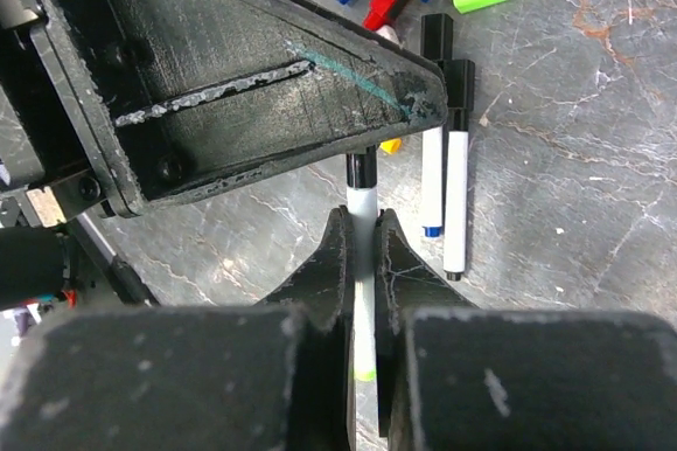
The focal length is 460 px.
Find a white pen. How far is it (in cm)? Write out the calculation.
Position in the image: (460, 70)
Endpoints: (459, 60), (459, 279)
Size in pixels = 279 − 60 = 219 px
Real size ≈ 10.3 cm
Depth = focal length × real size / size in pixels = 460 × 10.3 / 219 = 21.6 cm
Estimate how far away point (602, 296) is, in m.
0.193
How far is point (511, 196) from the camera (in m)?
0.211
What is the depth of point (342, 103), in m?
0.113
